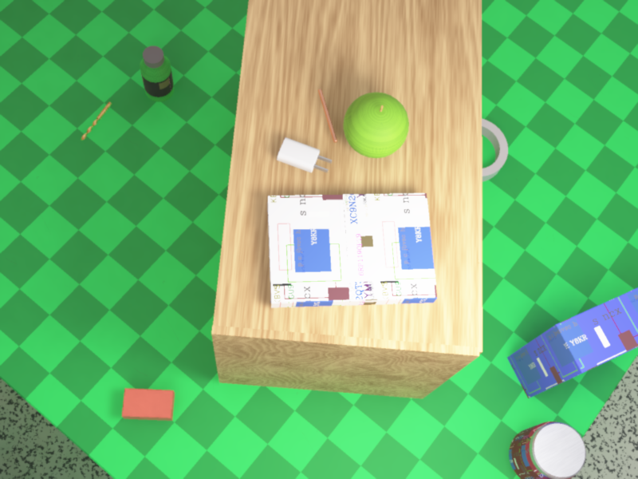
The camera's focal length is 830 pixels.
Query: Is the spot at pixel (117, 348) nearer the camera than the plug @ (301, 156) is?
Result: No
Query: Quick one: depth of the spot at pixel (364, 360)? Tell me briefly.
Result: 0.963 m from the camera.
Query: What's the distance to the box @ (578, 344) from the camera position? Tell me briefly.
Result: Estimated at 1.019 m.
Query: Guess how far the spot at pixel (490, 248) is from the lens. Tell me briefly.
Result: Somewhere near 1.273 m.
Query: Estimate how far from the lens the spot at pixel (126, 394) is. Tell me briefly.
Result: About 1.126 m from the camera.
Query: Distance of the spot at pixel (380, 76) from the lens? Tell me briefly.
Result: 1.008 m from the camera.
